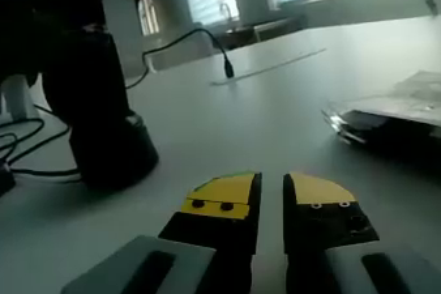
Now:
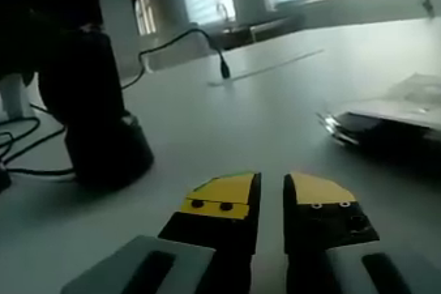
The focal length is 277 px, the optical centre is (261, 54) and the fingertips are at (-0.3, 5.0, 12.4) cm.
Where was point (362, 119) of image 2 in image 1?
[369, 117]
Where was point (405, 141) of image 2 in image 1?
[411, 139]
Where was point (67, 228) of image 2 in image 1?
[71, 228]
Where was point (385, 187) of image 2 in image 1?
[391, 185]
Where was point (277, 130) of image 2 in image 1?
[281, 129]
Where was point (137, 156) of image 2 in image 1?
[142, 156]
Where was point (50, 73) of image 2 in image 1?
[53, 74]
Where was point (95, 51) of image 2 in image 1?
[99, 52]
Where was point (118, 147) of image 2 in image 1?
[122, 146]
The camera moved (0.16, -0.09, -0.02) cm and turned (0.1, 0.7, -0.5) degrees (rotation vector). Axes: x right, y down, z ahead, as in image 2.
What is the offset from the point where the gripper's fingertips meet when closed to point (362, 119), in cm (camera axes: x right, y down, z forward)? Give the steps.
Match in image 1: (369, 117)
Lens distortion: too large to triangulate
Depth ≈ 20.1 cm
Right of the camera ≈ 7.8 cm
Down from the camera ≈ 5.0 cm
From the fingertips = (right, down, depth) - fingertips = (7.8, 5.0, 20.1) - (-0.3, 5.0, 12.4) = (8.1, 0.0, 7.7) cm
Would closing now pinch that exact spot? no
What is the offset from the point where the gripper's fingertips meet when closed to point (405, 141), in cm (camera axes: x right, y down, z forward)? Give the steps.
Match in image 1: (411, 139)
Lens distortion: too large to triangulate
Depth ≈ 17.0 cm
Right of the camera ≈ 10.1 cm
Down from the camera ≈ 6.1 cm
From the fingertips = (right, down, depth) - fingertips = (10.1, 6.1, 17.0) - (-0.3, 5.0, 12.4) = (10.4, 1.1, 4.6) cm
Would closing now pinch that exact spot? no
